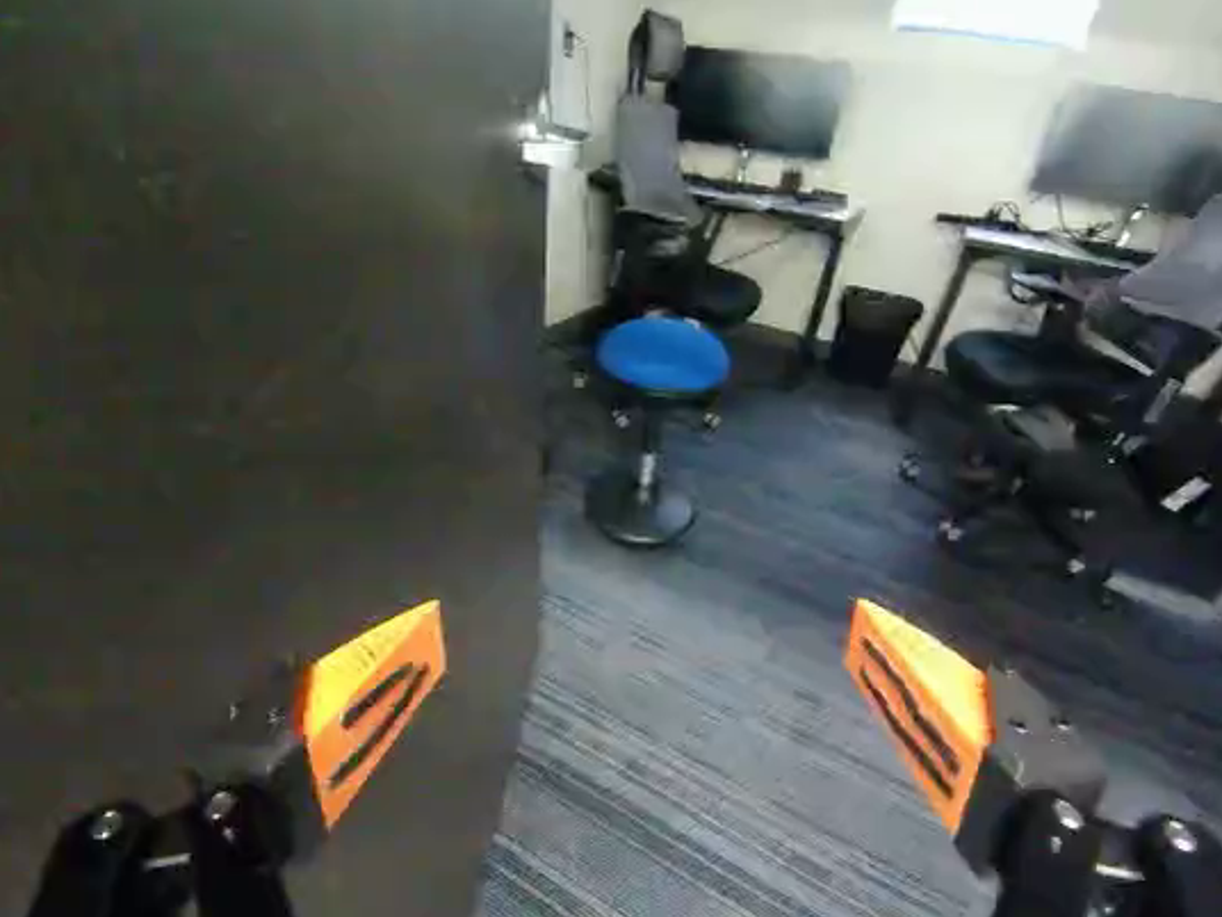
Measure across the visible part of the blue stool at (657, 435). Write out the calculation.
Actual size ≈ 60.4 cm
Edges: (650, 547), (665, 317)
Apparent size = sqrt((665 - 650)^2 + (547 - 317)^2) = 230 px
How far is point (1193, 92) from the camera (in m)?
1.860
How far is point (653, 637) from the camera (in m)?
1.291
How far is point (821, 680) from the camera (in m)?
1.241
